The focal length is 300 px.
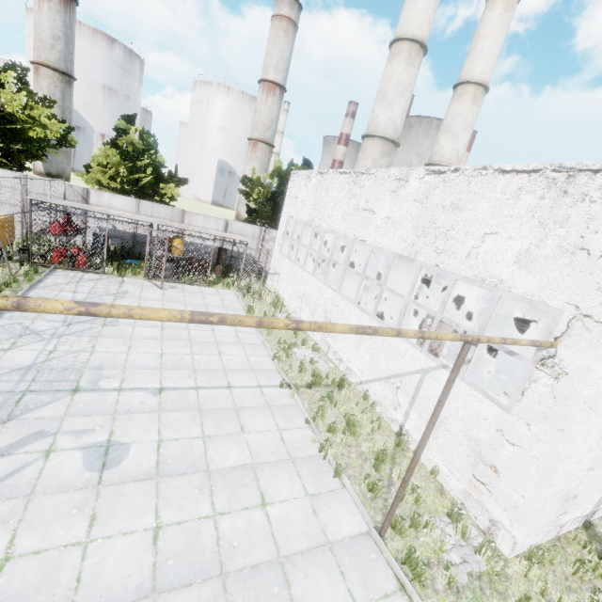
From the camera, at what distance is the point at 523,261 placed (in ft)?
22.0

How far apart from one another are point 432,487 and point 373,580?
3157mm

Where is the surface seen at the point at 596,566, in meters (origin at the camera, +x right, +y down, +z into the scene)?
(6.38, 5.73, 6.49)

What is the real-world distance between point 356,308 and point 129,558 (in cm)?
955

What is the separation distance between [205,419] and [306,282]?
9645 mm

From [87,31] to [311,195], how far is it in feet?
318

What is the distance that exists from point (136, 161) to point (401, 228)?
18.9 meters

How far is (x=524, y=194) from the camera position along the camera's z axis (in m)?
6.84

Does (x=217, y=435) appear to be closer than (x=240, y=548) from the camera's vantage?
No

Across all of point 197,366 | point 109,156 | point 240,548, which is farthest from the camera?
point 109,156

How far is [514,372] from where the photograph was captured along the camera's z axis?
17.5m

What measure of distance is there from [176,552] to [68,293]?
11979 millimetres

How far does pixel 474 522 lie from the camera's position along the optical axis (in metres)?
7.02

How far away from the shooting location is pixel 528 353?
1791 centimetres

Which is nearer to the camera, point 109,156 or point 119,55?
point 109,156

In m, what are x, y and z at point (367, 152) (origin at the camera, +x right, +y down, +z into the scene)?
(4.99, -11.14, 22.64)

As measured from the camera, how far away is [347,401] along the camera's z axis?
10461mm

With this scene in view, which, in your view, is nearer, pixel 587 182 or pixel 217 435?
pixel 587 182

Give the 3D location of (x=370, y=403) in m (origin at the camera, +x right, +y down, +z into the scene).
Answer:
(2.45, 3.65, 10.66)

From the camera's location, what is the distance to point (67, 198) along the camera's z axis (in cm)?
1864

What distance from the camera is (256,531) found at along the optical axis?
18.4ft

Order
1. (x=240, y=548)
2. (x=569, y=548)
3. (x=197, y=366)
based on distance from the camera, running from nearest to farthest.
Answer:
(x=240, y=548) → (x=569, y=548) → (x=197, y=366)

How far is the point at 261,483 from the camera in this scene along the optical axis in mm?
6602
